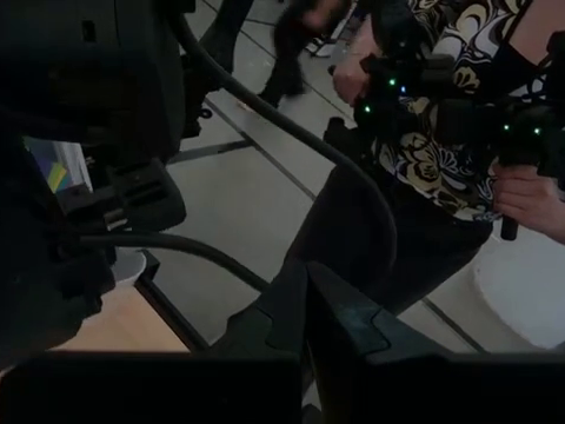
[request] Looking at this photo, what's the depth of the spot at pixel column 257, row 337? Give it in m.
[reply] 0.062 metres
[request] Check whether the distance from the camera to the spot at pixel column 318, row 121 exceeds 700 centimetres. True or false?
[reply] false
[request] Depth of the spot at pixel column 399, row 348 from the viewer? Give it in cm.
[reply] 6.1 centimetres
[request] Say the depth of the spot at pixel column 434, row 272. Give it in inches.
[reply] 30.5 inches
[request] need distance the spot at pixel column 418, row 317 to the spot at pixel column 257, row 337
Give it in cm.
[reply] 223.4 centimetres
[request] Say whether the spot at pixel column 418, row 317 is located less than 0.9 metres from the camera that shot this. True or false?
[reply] false
